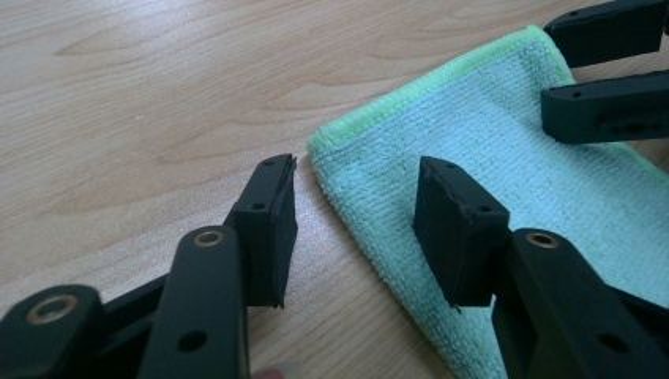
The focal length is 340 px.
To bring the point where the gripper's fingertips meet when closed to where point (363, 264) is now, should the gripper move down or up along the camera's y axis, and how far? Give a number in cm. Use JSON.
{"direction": "down", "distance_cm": 2.8}

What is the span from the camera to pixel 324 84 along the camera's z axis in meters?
0.14

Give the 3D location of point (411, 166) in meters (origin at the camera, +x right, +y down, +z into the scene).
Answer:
(0.024, -0.007, 0.108)

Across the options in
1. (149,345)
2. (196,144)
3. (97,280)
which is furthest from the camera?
(196,144)

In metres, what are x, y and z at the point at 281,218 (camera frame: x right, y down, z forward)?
(-0.012, 0.007, 0.080)

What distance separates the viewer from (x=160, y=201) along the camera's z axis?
105 mm

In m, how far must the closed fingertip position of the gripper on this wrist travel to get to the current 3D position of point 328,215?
0.02

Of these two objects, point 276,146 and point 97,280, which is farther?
point 276,146

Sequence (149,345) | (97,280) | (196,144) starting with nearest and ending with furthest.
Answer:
(149,345)
(97,280)
(196,144)

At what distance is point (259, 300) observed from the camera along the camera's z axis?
3.09 inches

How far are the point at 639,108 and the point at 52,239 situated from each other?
0.617ft

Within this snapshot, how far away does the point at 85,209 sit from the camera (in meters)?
0.10

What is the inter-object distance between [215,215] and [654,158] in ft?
0.62

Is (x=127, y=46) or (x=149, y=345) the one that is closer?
(x=149, y=345)

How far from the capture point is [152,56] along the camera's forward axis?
0.12m

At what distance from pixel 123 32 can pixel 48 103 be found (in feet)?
0.12

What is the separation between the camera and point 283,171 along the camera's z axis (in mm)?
91

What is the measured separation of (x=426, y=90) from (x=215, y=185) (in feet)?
0.25

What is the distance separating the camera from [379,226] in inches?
3.87

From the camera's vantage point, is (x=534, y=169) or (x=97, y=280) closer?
(x=97, y=280)

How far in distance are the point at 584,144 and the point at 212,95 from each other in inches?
5.76

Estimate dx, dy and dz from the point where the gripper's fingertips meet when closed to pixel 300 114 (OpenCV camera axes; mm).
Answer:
(-17, -23, 19)

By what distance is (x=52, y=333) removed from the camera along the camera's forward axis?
50 mm

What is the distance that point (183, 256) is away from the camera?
6.6 cm

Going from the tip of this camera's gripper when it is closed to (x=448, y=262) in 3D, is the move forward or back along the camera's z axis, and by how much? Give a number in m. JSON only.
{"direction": "back", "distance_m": 0.028}

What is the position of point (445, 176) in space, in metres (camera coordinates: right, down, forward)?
(0.028, -0.003, 0.086)
